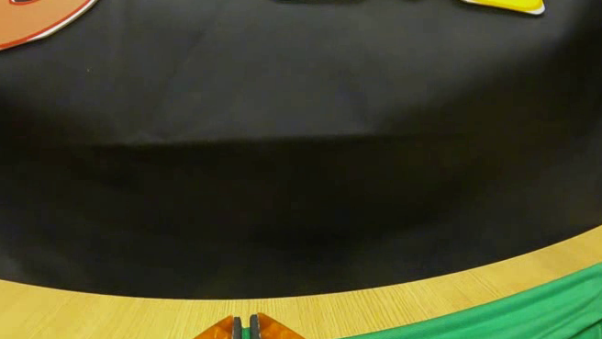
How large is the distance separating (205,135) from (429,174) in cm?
23.8

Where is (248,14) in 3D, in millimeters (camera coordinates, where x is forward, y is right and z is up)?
(229, -41, 159)

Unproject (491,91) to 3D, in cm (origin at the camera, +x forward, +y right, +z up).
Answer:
(28.3, 22.9, 10.2)

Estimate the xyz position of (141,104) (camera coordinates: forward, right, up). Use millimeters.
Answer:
(232, -142, 69)

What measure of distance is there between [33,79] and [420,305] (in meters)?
0.490

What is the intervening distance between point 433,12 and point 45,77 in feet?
1.344

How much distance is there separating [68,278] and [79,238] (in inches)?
2.97

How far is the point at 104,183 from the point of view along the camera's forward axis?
24.8 cm

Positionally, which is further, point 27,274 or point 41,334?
point 27,274

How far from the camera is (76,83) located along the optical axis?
0.692ft

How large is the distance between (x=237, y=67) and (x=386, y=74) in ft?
0.461

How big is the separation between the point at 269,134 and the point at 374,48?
140 mm

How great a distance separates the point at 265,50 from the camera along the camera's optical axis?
0.785ft

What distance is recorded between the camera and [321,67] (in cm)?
25.2

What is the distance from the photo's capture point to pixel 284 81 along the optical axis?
0.819 ft

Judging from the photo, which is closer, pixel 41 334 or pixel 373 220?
pixel 41 334

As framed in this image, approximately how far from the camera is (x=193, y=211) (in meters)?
0.275

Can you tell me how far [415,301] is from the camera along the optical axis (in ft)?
0.911

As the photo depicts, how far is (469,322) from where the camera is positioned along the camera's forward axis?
0.656 ft

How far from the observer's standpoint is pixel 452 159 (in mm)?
303
